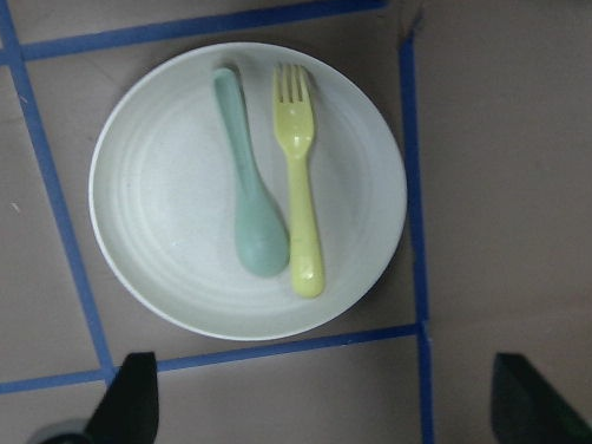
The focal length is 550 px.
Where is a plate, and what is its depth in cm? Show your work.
Position in the image: (160, 180)
Edges: (89, 191), (405, 191)
Size in pixels = 405 - 89 = 316 px
True size ≈ 21.0 cm
Distance = focal length * true size / size in pixels = 550 * 21.0 / 316 = 36.6 cm
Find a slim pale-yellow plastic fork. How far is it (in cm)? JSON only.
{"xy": [291, 89], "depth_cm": 33.9}
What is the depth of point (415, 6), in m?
0.34
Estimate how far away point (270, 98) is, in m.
0.35
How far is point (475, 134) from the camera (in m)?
0.37
